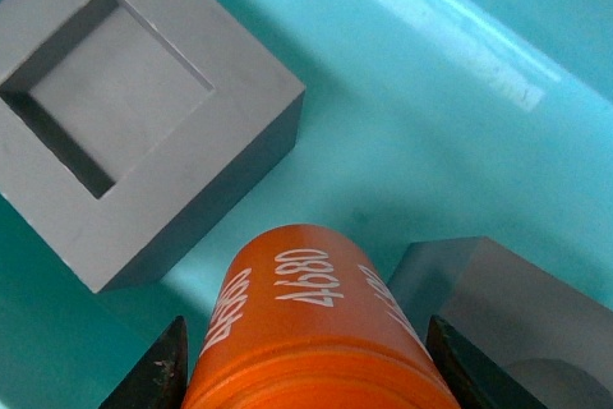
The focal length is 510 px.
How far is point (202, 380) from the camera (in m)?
0.07
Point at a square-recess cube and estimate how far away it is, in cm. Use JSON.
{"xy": [107, 96], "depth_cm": 17.3}
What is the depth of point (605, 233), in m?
0.23
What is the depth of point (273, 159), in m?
0.21
